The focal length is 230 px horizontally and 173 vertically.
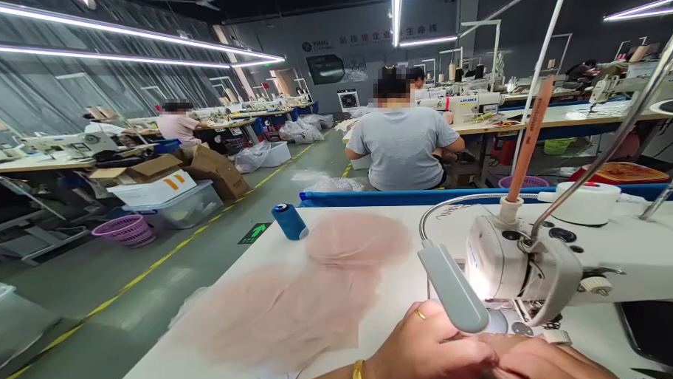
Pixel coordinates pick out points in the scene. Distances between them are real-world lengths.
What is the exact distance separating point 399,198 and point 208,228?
1.95 m

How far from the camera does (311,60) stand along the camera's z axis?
600.9 centimetres

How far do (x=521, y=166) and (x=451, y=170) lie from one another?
1.87m

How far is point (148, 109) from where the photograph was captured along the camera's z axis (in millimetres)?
5001

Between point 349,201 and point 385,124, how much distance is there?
496mm

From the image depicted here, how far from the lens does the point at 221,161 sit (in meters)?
2.47

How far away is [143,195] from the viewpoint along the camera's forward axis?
1.98 meters

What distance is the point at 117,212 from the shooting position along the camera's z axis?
242.3 cm

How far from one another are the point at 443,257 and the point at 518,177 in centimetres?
10.3

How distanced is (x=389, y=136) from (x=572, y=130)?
1544 millimetres

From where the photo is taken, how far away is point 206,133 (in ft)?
10.60

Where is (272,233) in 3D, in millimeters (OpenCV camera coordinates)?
(-147, 141, 580)

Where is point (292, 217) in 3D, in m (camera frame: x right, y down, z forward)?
(-0.089, 0.078, 0.506)

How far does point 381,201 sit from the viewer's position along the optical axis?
27.10 inches

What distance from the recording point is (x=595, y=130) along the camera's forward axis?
1.32 metres

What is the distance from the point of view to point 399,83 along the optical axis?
1020 mm

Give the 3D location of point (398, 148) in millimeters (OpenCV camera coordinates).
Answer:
(267, -236, 965)

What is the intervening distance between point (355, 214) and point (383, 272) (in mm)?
164
